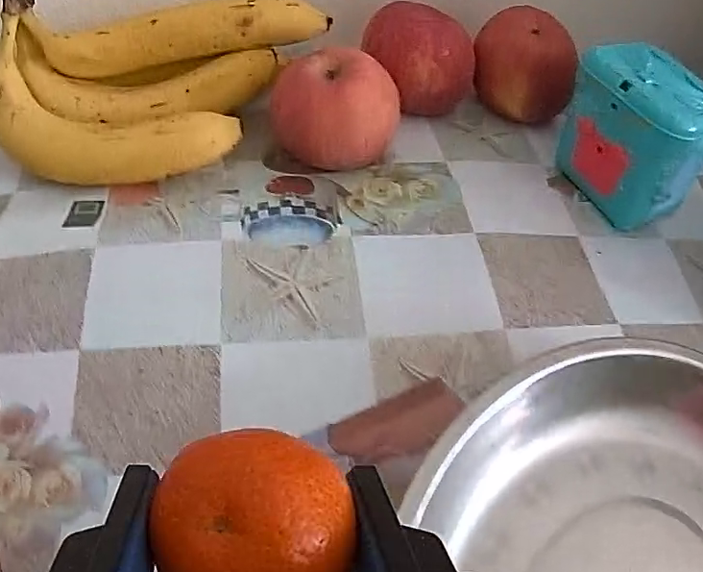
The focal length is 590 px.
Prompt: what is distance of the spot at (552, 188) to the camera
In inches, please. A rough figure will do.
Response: 14 inches

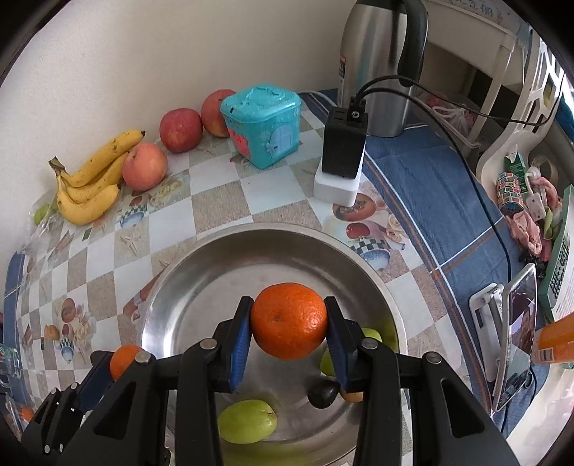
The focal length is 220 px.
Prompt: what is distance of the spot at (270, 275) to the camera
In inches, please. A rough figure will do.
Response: 8 inches

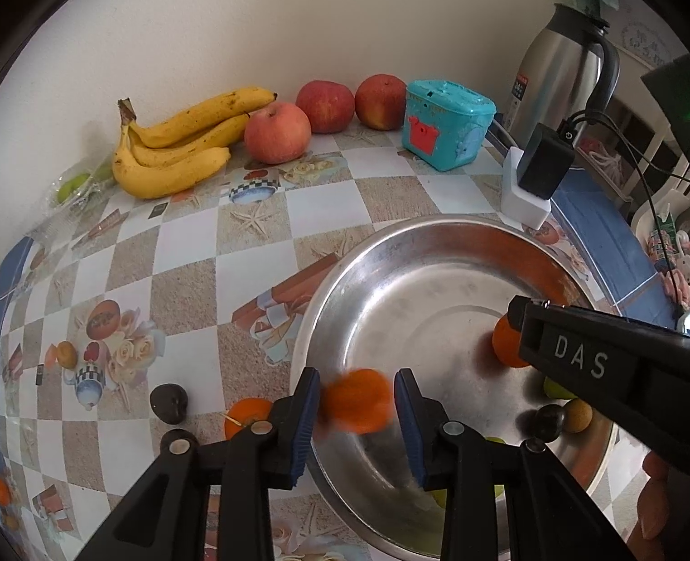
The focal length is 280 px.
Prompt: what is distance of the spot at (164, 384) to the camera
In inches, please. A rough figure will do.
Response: 6 inches

